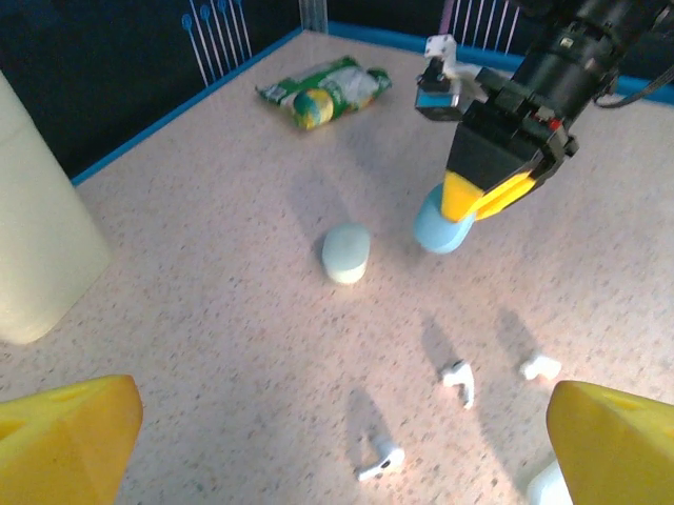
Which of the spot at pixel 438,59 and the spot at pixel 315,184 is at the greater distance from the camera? spot at pixel 315,184
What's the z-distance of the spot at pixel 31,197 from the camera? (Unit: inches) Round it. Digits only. 12
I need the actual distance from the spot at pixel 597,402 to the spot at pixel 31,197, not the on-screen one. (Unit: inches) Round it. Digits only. 14
